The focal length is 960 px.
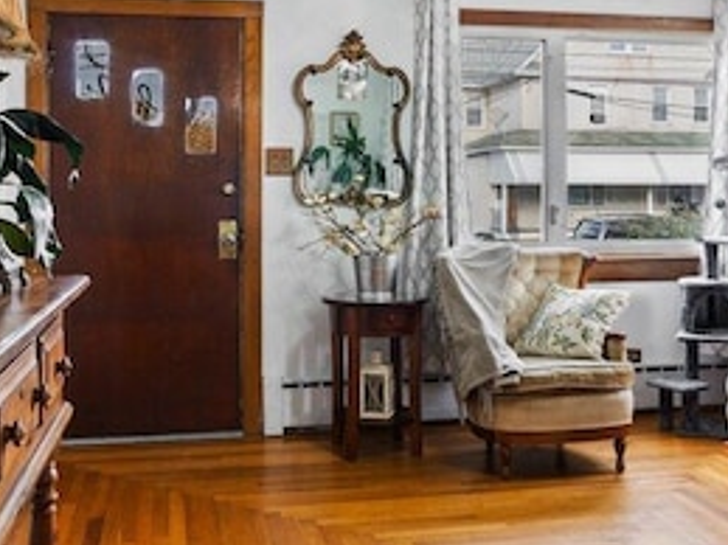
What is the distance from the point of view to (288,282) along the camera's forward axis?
4.88 metres

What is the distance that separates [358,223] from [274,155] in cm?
55

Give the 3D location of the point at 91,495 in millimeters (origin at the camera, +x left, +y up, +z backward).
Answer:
(1104, -895, -3981)

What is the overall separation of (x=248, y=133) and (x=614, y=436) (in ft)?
7.41

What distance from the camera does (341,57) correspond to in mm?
4825

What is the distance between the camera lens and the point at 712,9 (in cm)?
528

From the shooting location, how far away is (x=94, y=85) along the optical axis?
4677 mm

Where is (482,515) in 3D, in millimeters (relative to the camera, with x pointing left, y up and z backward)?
(-446, -909, -3708)

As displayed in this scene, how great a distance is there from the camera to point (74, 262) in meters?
4.72

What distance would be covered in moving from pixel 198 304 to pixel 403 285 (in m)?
1.04

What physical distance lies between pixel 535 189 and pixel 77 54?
2535 mm

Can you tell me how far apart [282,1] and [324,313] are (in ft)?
5.27

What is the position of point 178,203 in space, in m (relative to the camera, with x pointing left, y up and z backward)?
(0.93, 0.35, -4.78)

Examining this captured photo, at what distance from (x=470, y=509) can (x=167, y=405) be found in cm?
178

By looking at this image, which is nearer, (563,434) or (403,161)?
(563,434)

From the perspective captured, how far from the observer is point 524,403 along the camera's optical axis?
4.16 m

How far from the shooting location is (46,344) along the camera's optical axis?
209cm

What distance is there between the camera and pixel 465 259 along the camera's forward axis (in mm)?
4500

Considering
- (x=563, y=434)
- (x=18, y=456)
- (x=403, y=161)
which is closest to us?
(x=18, y=456)

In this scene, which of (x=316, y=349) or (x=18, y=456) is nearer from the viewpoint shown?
(x=18, y=456)

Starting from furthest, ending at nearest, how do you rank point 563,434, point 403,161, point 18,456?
1. point 403,161
2. point 563,434
3. point 18,456

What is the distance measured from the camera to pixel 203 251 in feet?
15.8

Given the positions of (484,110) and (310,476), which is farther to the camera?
(484,110)
